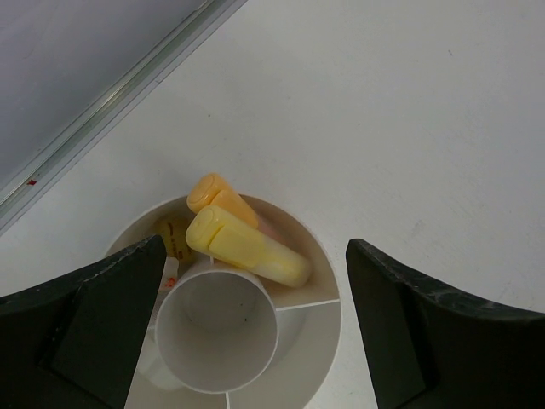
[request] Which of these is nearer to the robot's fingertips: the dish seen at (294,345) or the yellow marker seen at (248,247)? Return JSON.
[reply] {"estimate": "yellow marker"}
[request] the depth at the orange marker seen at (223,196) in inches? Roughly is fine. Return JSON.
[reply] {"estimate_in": 7}
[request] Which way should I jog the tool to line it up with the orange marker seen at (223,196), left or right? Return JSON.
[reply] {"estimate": "left"}
